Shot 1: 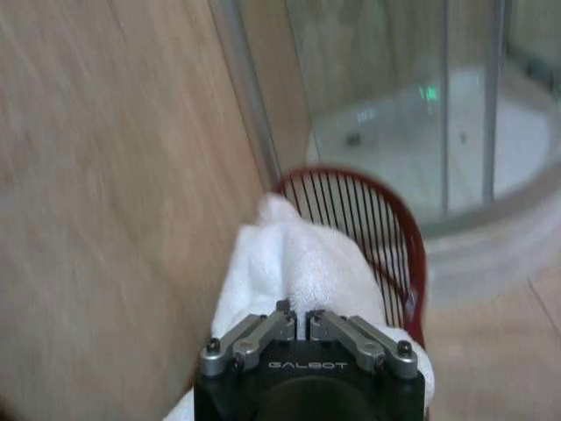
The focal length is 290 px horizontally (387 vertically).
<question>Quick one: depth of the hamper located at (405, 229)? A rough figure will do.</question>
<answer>14 inches.</answer>
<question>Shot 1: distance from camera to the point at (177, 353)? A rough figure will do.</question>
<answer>13 inches.</answer>
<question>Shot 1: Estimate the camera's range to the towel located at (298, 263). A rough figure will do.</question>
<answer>8 inches.</answer>
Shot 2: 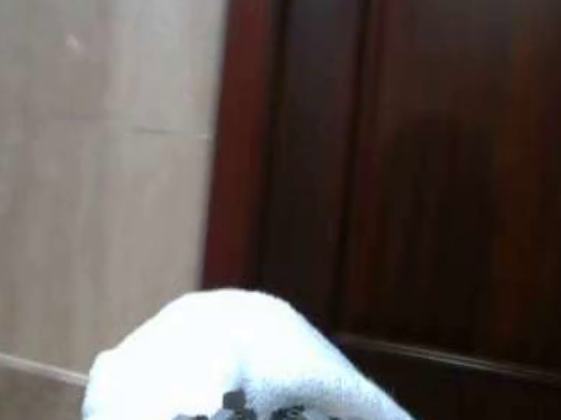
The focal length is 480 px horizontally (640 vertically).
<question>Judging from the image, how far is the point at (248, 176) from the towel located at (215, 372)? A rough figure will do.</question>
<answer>19 inches.</answer>
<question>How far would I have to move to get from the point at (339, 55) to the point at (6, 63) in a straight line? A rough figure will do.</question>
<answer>21 inches.</answer>
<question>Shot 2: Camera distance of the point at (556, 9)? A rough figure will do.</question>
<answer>30 inches.</answer>
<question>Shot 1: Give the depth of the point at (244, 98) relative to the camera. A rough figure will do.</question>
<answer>21 inches.</answer>
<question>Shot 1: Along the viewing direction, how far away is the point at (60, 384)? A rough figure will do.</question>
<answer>8 inches.</answer>
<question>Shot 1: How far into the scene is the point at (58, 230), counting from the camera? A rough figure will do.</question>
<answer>9 inches.</answer>
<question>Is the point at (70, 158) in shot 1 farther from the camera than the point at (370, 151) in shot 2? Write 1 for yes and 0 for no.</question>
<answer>0</answer>
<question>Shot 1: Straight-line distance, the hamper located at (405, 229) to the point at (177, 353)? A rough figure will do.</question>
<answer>12 inches.</answer>
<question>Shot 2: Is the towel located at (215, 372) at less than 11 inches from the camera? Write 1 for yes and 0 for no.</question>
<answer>1</answer>
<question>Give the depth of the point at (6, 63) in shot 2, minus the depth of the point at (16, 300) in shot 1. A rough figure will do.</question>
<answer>21 inches.</answer>
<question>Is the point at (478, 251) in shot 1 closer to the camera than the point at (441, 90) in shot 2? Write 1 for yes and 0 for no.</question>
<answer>1</answer>
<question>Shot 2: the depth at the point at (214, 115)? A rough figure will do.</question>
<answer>27 inches.</answer>
